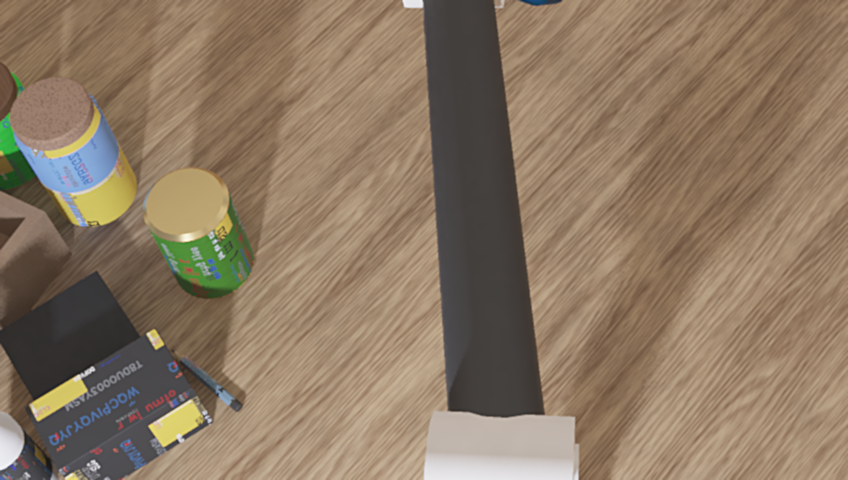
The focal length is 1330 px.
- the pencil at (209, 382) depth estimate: 1143 millimetres.
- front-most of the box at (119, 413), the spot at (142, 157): The box at (119, 413).
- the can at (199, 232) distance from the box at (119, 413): 161 millimetres.
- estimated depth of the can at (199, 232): 1103 millimetres.
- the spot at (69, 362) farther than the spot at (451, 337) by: 457 millimetres.
